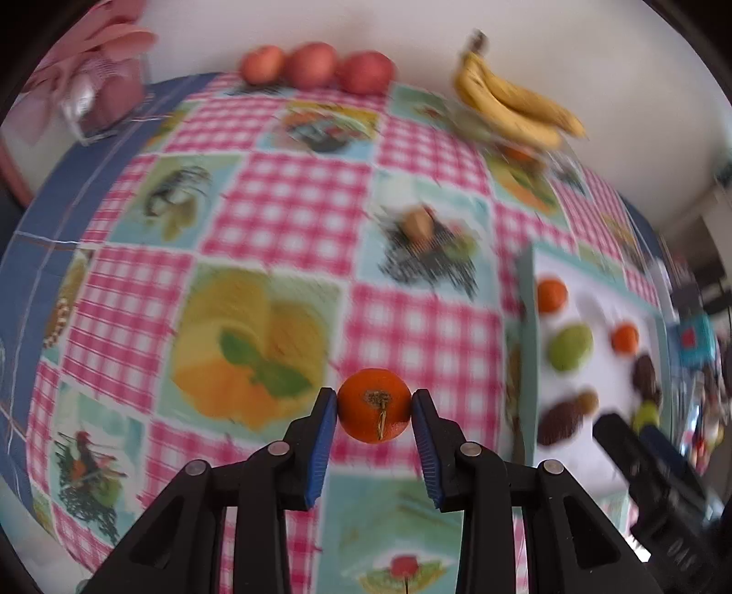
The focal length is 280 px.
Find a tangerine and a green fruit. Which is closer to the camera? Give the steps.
Tangerine: at (374, 400), depth ~ 11.8 cm
Green fruit: at (570, 347), depth ~ 17.8 cm
Depths: 11.8 < 17.8
Answer: tangerine
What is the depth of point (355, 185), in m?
0.226
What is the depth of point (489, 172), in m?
0.267
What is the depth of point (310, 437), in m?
0.084
